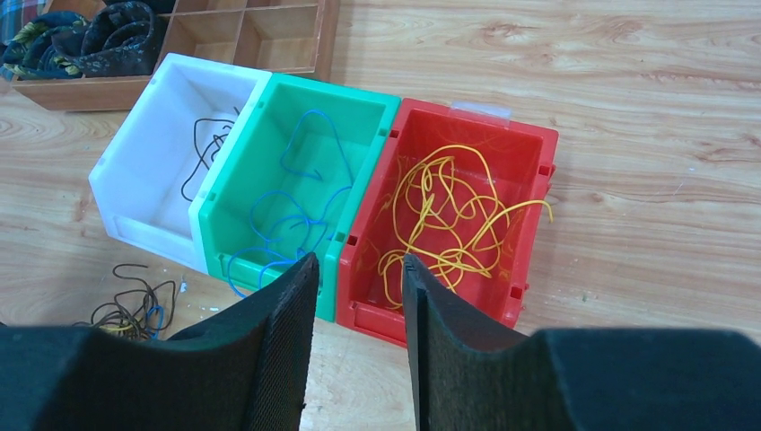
**Which side should I shove the red bin at pixel <538, 171> from, right or left, so it slides out of the frame across the more distant side edge?**
Right.

**If we cropped this photo down to only its left half, would the part of the red bin at pixel <538, 171> still be in it?**
No.

